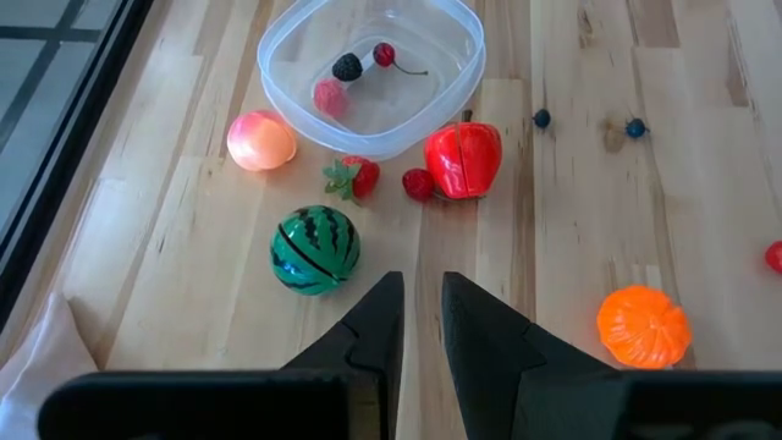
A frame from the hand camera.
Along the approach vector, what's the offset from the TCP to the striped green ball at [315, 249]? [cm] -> Approx. 13.3 cm
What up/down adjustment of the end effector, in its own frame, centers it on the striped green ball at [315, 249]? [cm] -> Down: 4.6 cm
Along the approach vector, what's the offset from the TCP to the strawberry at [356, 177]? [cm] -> Approx. 20.2 cm
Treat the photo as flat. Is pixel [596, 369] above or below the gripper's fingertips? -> Below
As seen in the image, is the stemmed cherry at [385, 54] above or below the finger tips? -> Above
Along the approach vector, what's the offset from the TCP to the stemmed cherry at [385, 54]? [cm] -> Approx. 29.7 cm
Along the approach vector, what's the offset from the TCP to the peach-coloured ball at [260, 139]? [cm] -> Approx. 21.6 cm
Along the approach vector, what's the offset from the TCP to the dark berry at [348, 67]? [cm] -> Approx. 28.2 cm
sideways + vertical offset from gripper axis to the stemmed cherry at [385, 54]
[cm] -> Left: 1.9 cm; up: 7.8 cm
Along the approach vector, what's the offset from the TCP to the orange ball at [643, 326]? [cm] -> Approx. 11.0 cm
